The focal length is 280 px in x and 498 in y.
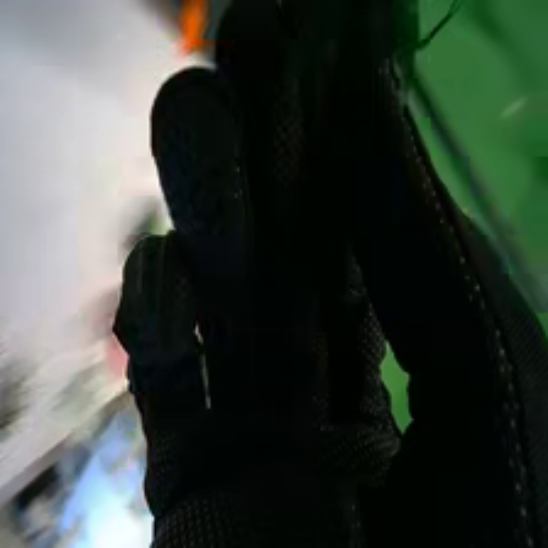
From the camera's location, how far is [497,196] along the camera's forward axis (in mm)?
1050

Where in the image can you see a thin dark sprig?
(439, 25)

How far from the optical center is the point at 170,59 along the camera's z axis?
170 millimetres

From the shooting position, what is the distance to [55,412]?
279mm

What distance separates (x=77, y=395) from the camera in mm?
291

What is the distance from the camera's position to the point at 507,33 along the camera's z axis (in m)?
1.041

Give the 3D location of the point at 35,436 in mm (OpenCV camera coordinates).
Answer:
(-242, 93, 275)

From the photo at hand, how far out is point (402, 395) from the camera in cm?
116.9

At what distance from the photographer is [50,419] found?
10.98 inches

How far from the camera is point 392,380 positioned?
1.176 metres
